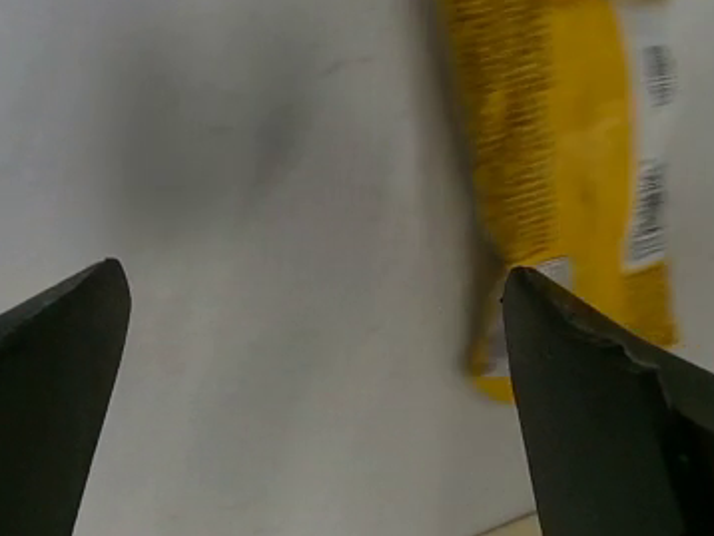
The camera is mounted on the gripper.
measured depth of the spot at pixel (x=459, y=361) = 0.233m
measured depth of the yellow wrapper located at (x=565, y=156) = 0.184m
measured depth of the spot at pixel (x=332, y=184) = 0.203m
